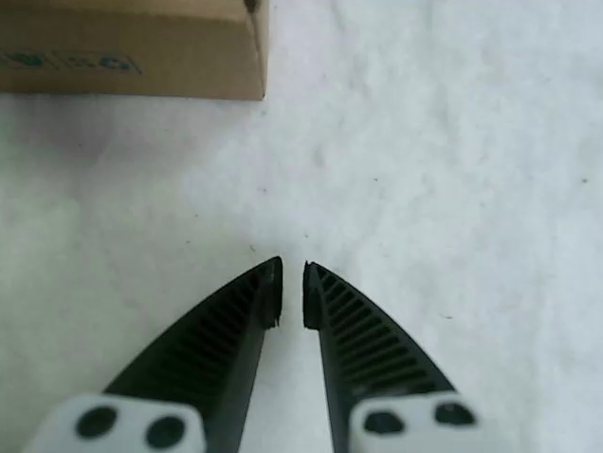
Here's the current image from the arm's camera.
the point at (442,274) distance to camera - 0.158 meters
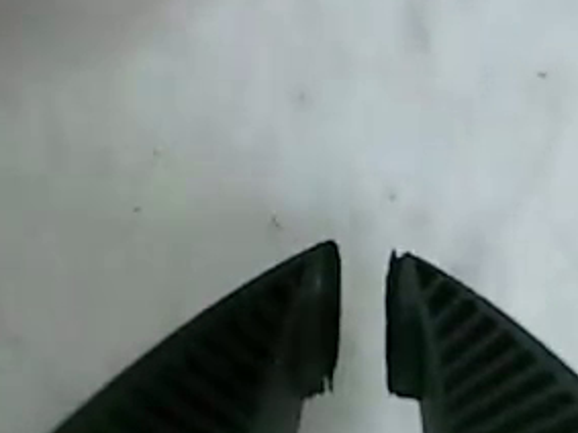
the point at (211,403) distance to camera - 0.106 meters
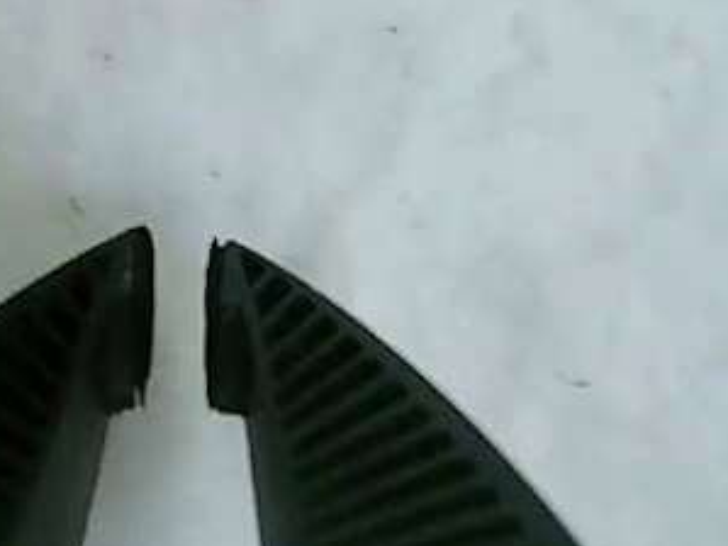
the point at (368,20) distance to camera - 0.156 meters
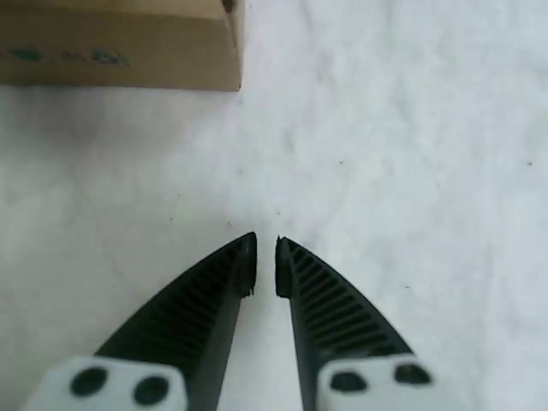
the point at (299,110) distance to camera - 0.163 meters
